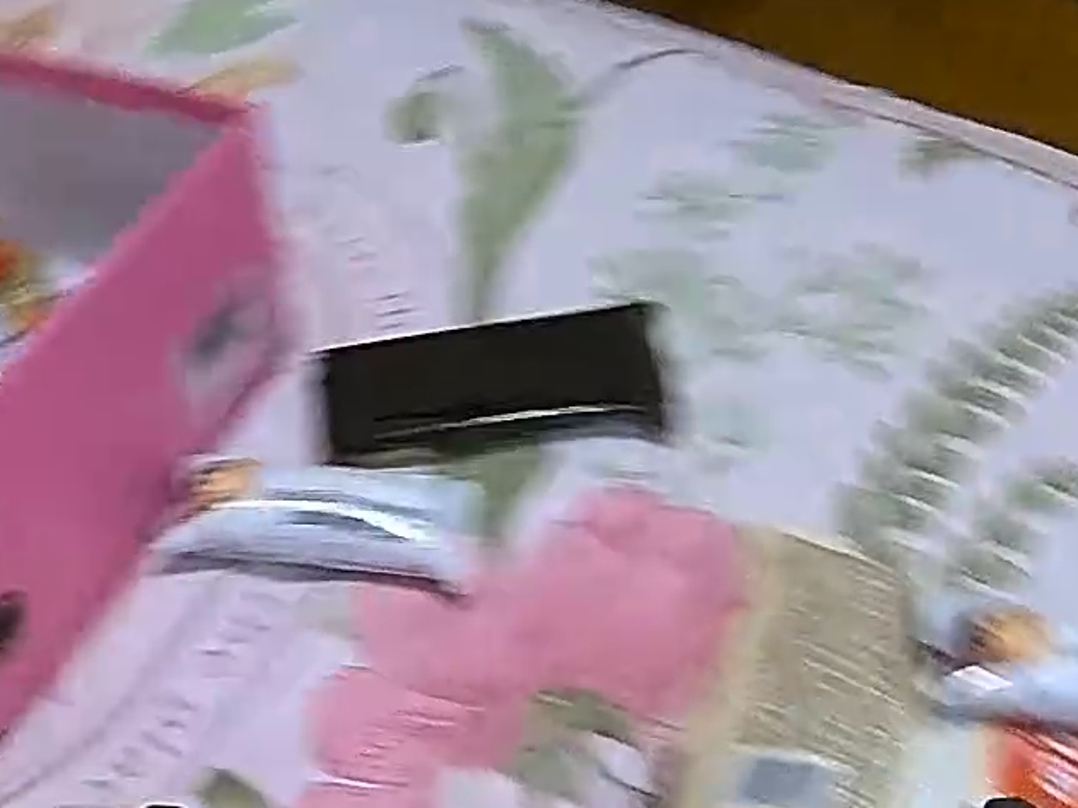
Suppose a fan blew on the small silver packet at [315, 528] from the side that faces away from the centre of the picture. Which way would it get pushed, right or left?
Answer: right
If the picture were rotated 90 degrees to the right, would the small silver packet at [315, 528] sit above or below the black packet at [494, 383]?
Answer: above
